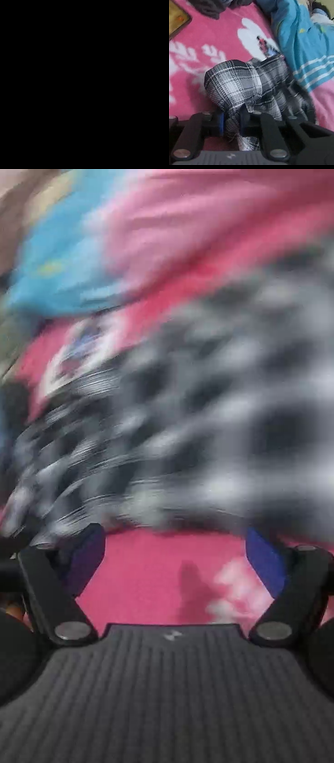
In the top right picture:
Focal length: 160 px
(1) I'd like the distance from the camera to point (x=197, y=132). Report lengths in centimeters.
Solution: Looking through the camera, point (x=197, y=132) is about 7.8 centimetres away.
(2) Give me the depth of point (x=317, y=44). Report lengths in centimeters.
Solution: Point (x=317, y=44) lies at roughly 62.0 centimetres from the camera.
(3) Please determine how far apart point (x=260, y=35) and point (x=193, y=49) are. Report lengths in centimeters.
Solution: The 3D distance between point (x=260, y=35) and point (x=193, y=49) comes to 27.1 centimetres.
